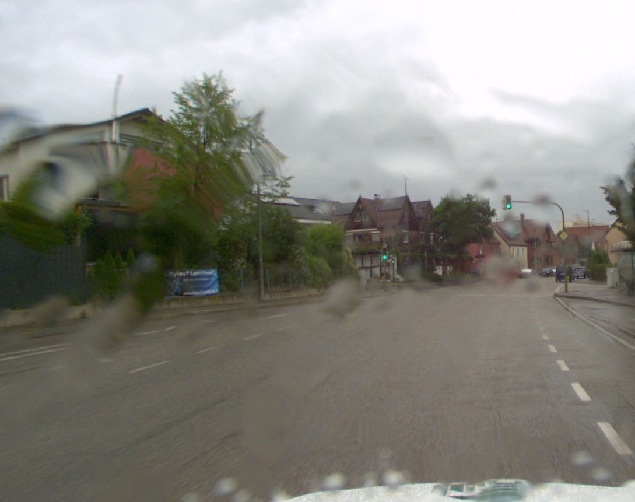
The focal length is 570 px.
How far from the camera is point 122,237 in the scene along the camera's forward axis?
73.3 ft

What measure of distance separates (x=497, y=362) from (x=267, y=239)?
23186 millimetres

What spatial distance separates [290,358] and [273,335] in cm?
368

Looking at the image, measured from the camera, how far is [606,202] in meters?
22.7

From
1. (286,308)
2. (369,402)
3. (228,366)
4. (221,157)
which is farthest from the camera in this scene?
(221,157)

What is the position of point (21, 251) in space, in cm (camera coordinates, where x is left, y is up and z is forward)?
(706, -3, 1688)

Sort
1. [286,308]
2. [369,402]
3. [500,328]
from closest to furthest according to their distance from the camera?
[369,402], [500,328], [286,308]

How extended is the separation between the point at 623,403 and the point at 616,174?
1972 centimetres

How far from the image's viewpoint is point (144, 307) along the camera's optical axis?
2113 centimetres

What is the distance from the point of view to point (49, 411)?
7235 millimetres

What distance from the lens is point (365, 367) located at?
370 inches

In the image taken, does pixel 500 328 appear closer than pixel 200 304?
Yes

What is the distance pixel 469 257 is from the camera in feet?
249

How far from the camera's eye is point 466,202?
213ft

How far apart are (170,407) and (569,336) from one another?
9.12 metres

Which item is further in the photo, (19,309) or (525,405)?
(19,309)

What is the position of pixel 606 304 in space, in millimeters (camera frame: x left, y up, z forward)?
(-12397, -2280, 22075)

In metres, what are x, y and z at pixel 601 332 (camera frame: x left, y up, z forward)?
(-6.90, -1.98, 12.50)

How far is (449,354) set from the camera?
10165mm

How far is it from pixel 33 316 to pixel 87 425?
11574 mm

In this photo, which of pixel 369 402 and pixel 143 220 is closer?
pixel 369 402

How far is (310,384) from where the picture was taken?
26.6 ft

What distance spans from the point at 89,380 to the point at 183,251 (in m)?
16.3
